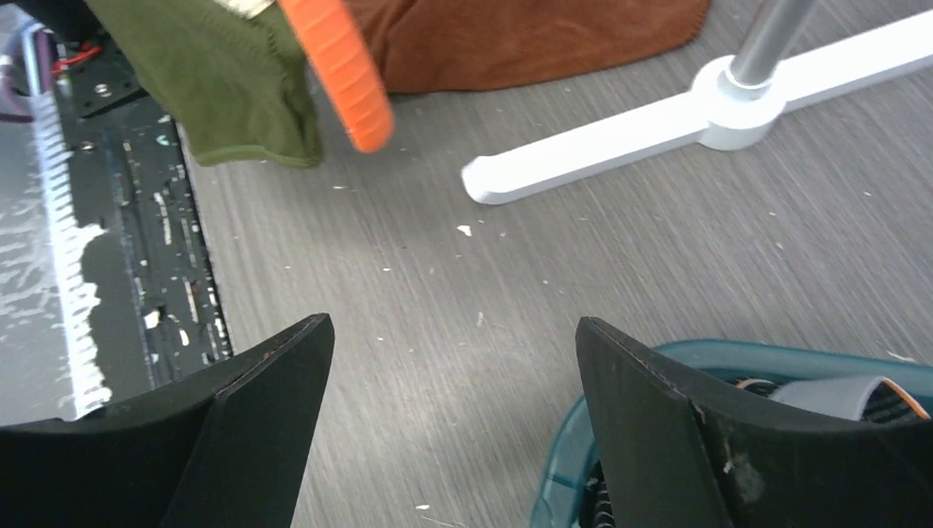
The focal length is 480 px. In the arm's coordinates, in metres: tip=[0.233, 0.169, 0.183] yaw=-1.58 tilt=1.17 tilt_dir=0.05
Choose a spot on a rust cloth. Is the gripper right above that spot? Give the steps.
Rust cloth: pixel (448, 44)
Where the gripper would land: (490, 373)
Offset right in the image ≈ -0.022 m
Offset up in the image ≈ 0.225 m
Image right, in the arm's axes = (cos(yaw), sin(yaw)) = (cos(-1.58), sin(-1.58)) = (-0.009, -1.000)
Image up, in the arm's axes = (-sin(yaw), cos(yaw)) = (1.000, -0.009)
Move = offset right × image right + offset up × image up = -0.022 × (-0.009, -1.000) + 0.225 × (1.000, -0.009) = (0.225, 0.020) m
New position = tip + move = (0.233, 0.169) + (0.225, 0.020) = (0.458, 0.189) m
Length of the move = √(0.225² + 0.020²) = 0.226 m
Lined up (within 0.02 m)? 0.226 ≥ 0.02, so no
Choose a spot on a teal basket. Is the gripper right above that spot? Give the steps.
Teal basket: pixel (730, 360)
Where the gripper would land: (490, 373)
Offset right in the image ≈ 0.115 m
Offset up in the image ≈ -0.003 m
Image right, in the arm's axes = (cos(yaw), sin(yaw)) = (cos(-1.58), sin(-1.58)) = (-0.009, -1.000)
Image up, in the arm's axes = (-sin(yaw), cos(yaw)) = (1.000, -0.009)
Move = offset right × image right + offset up × image up = 0.115 × (-0.009, -1.000) + (-0.003) × (1.000, -0.009) = (-0.004, -0.115) m
New position = tip + move = (0.233, 0.169) + (-0.004, -0.115) = (0.229, 0.054) m
Length of the move = √((-0.004)² + (-0.115)²) = 0.115 m
Lined up (within 0.02 m)? 0.115 ≥ 0.02, so no
